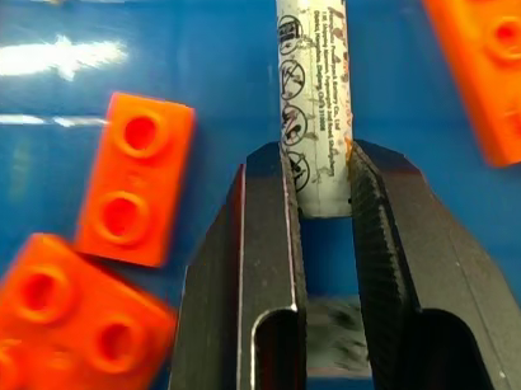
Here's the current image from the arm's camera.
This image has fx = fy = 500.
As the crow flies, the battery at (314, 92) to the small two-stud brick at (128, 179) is 3.9 cm.
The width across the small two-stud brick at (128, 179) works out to 1.7 cm.
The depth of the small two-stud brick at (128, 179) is 9.4 cm.
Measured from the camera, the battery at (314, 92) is 9.4 cm away.
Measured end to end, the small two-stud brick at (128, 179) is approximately 3.1 cm.
